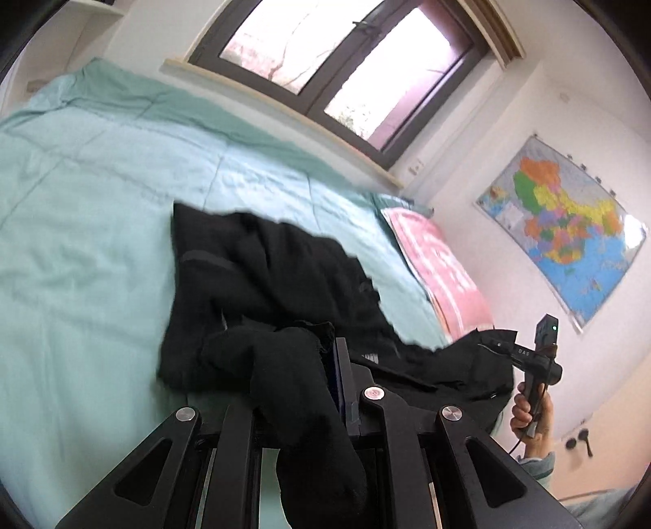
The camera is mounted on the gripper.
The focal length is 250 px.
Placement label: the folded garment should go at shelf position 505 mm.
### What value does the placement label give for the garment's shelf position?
505 mm

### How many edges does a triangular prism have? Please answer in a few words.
Nine edges

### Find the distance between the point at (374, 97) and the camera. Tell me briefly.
It's 1.011 m away.

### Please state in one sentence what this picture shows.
The picture shows a gripper holding a black garment over a bed, while a hand at the right operates another handheld gripper.

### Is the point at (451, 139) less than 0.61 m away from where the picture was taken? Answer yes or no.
no

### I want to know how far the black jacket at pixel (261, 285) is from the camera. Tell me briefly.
Approximately 0.337 m.

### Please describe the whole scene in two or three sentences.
The scene is a bedroom viewed at a tilt, with a pale green-blue cover on the bed and a piece of black clothing being handled by grippers. A pink patterned pillow lies near the edge of the bed, below a dark-framed window. A colourful map hangs on the pale wall to the right, and a person's hand holds a black device beneath it.

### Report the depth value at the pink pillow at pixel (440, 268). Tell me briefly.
Roughly 0.950 m.

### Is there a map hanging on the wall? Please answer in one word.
Yes

